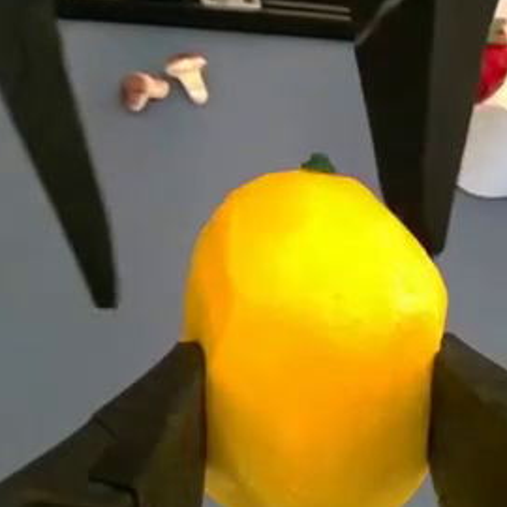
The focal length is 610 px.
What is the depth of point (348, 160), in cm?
44.6
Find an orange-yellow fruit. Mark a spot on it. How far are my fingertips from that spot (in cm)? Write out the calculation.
Where the fingertips would meet: at (296, 373), depth ~ 10.9 cm
Orange-yellow fruit: at (316, 307), depth ~ 9.1 cm
Ahead = object depth - fingertip depth = 9.1 - 10.9 = -1.8 cm
Right of the fingertips ~ 0.1 cm
Down from the fingertips ~ -1.3 cm
Distance = sqrt(ahead**2 + right**2 + down**2) = sqrt((-1.8)**2 + 0.1**2 + (-1.3)**2) = 2.2 cm
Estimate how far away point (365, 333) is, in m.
0.091
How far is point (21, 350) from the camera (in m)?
0.309
